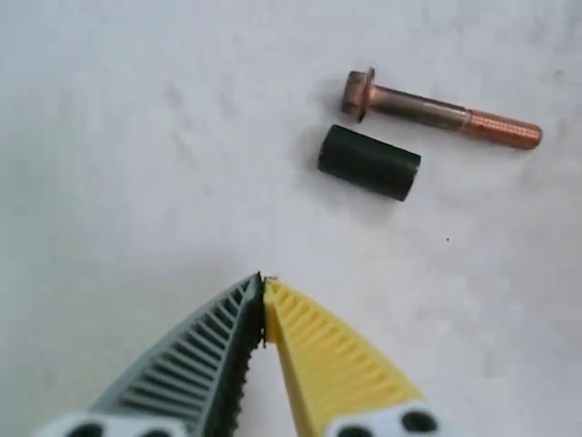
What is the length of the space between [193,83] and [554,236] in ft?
0.504

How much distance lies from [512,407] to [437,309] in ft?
0.125

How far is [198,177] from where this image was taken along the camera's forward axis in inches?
6.52

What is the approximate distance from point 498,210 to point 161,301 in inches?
5.10

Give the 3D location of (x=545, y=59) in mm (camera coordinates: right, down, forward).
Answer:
(101, -65, 165)

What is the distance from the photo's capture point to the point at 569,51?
16.4 centimetres

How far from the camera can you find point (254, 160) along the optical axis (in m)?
0.165

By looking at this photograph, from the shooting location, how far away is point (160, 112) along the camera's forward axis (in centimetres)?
17.5

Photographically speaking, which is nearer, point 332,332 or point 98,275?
point 332,332

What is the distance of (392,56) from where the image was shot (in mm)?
171

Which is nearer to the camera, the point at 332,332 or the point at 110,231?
the point at 332,332

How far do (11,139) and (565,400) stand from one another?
23.7 centimetres

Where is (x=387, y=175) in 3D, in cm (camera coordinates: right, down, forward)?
(3.4, -1.6, 14.5)

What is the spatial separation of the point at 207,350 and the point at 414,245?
0.088 meters

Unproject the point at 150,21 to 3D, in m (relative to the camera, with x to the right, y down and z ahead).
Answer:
(-0.064, -0.091, 0.187)

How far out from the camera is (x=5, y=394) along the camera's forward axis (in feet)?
0.498

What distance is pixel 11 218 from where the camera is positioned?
17.0 centimetres

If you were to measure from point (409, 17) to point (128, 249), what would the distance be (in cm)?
15.0

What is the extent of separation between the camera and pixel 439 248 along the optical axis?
5.91 inches

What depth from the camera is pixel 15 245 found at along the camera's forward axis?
0.547ft
